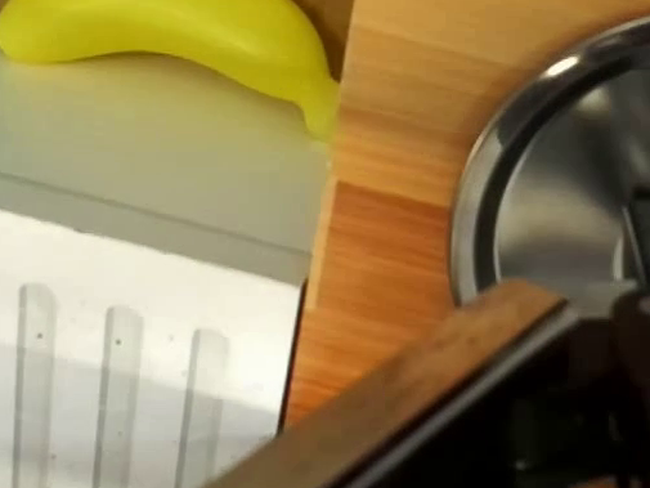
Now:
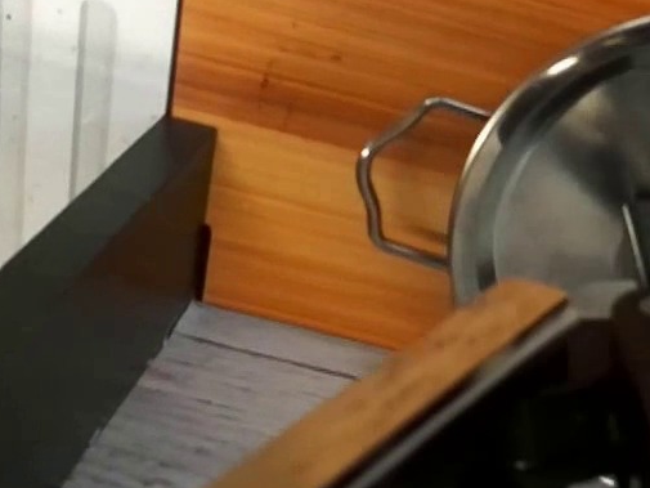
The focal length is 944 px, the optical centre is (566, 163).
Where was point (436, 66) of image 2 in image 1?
hidden
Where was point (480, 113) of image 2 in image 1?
hidden
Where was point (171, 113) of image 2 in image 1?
[281, 432]
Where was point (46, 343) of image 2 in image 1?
out of view
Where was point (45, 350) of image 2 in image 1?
out of view
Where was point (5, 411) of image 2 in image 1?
out of view
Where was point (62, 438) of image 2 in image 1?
out of view
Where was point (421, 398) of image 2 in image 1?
on the gripper
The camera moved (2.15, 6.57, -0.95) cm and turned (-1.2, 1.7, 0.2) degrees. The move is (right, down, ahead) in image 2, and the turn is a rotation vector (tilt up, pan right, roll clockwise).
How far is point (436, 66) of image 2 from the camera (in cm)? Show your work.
Same point in image 1: hidden, so can't triangulate
Estimated depth ≈ 20.5 cm
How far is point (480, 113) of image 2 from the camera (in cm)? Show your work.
Same point in image 1: hidden, so can't triangulate
Estimated depth ≈ 20.5 cm
